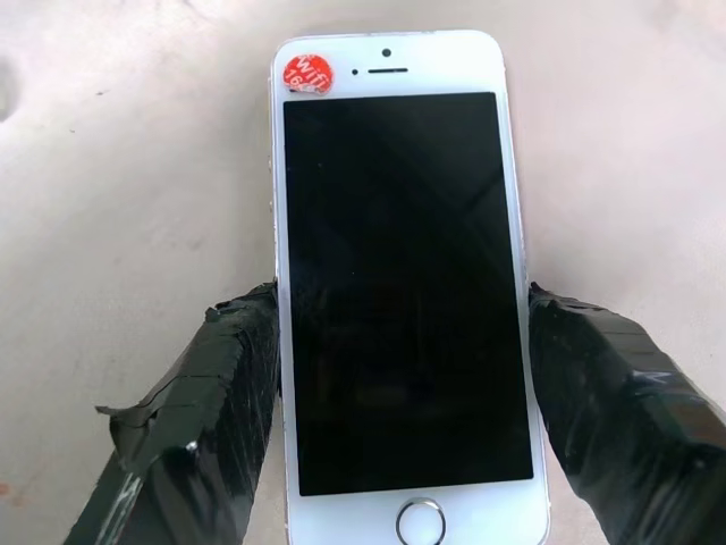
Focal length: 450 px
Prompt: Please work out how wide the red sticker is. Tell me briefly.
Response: For the red sticker, the width is 1.2 cm.

